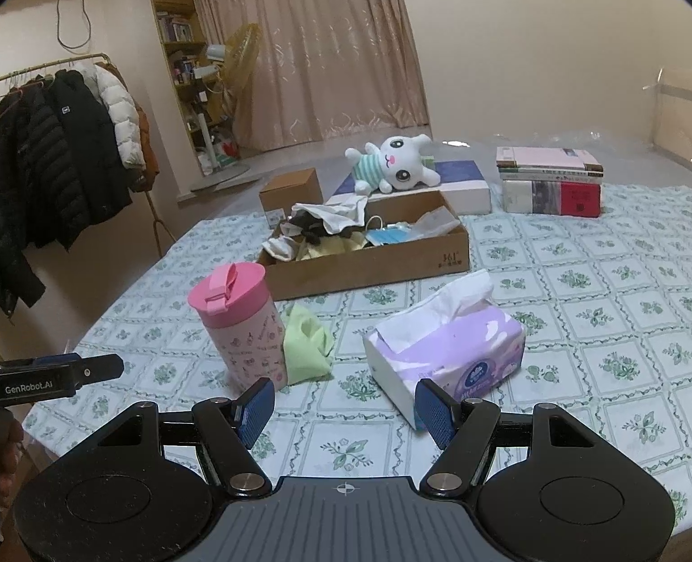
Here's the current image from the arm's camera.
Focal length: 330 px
Tell me how far into the scene the open cardboard box @ (373,258) sits, measured from the camera. Answer in a sentence. Answer: The open cardboard box @ (373,258) has a depth from the camera of 0.491 meters.
distance camera the green cloth @ (308,343)
Answer in a sentence. Answer: In this image, the depth of the green cloth @ (308,343) is roughly 0.378 meters.
Could you check if the tissue pack @ (444,348) is closer to the camera than 0.11 meters? True or false? Answer: False
Report the depth value at point (462,61). Answer in a sentence. Answer: From the lens, point (462,61) is about 1.177 meters away.
Along the viewing direction, how far away is the plush rabbit @ (392,168)? Answer in a sentence. Answer: The distance from the camera to the plush rabbit @ (392,168) is 0.666 meters.
Which of point (338,458) and the flat blue-topped box @ (463,183) is the camera farther from? Answer in a sentence. Answer: Between point (338,458) and the flat blue-topped box @ (463,183), the object deeper in the scene is the flat blue-topped box @ (463,183).
how far away is point (295,59) from the camera in this shot
Answer in a sentence. Answer: Measured from the camera, point (295,59) is 1.931 meters away.
